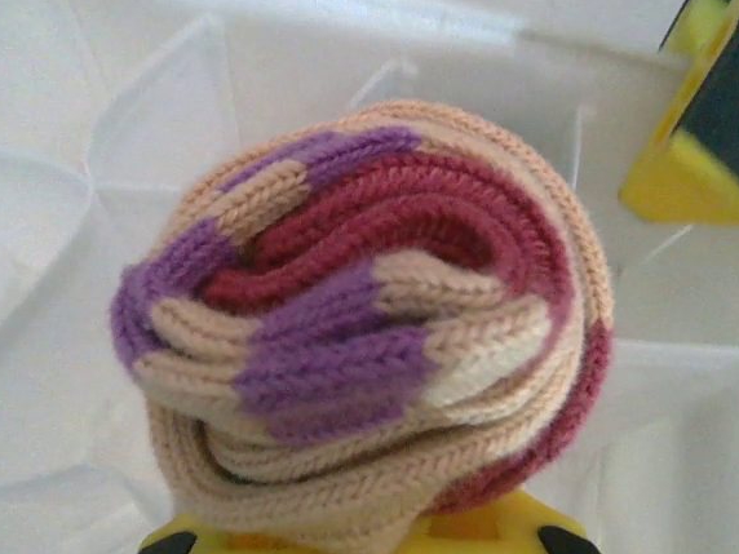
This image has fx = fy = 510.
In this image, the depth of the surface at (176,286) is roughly five centimetres.
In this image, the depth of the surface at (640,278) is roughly twenty-two centimetres.
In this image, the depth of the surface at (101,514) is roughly seventeen centimetres.
